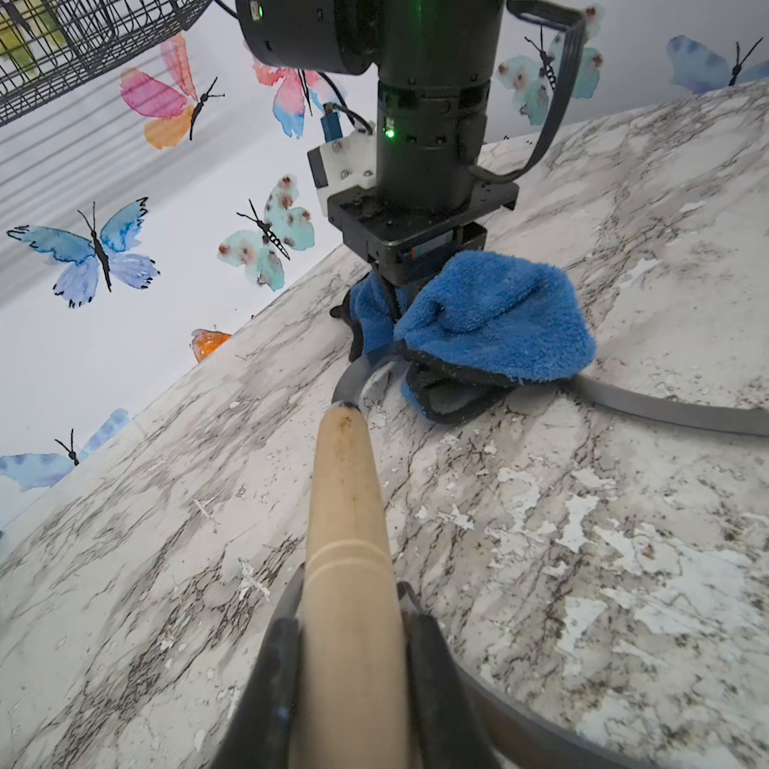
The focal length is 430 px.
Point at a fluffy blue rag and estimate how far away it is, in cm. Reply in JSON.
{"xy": [492, 318], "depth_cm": 23.3}
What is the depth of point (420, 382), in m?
0.26
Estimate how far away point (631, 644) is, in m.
0.15
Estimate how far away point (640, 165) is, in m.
0.39
